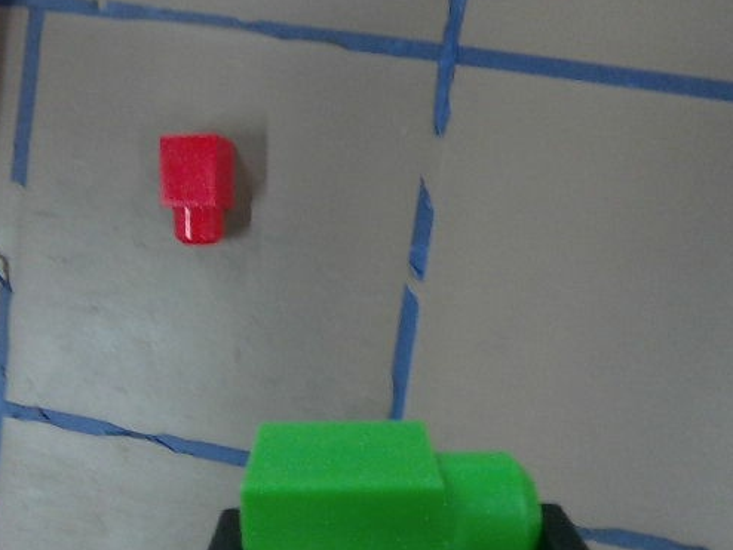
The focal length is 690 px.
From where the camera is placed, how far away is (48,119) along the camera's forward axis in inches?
15.56

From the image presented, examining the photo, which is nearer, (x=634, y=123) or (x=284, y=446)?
(x=284, y=446)

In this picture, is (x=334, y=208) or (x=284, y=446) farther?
(x=334, y=208)

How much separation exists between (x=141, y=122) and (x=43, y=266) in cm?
10.4

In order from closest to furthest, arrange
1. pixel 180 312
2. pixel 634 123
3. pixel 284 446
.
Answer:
1. pixel 284 446
2. pixel 634 123
3. pixel 180 312

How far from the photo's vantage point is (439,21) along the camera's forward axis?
1.215 feet

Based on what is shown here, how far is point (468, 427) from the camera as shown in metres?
0.38

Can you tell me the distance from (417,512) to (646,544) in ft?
1.00

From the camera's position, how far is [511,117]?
370 millimetres

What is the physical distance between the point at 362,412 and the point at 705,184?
0.711 ft

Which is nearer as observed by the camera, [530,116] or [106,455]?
[530,116]

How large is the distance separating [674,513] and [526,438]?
0.09 metres

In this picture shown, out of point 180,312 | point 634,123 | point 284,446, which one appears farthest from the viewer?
point 180,312

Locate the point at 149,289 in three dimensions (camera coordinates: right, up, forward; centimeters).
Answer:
(-12.6, -0.9, 39.6)

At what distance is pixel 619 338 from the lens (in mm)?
371

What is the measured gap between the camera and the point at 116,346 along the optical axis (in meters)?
0.40

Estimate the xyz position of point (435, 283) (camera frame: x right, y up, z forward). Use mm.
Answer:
(38, -5, 379)

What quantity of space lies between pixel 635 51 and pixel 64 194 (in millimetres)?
323

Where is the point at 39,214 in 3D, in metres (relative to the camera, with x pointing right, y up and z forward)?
(-0.192, 0.036, 0.400)

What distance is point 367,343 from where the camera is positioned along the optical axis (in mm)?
385

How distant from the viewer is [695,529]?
37.3cm

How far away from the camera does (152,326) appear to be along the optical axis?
0.40 meters

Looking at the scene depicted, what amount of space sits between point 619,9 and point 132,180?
0.28 metres
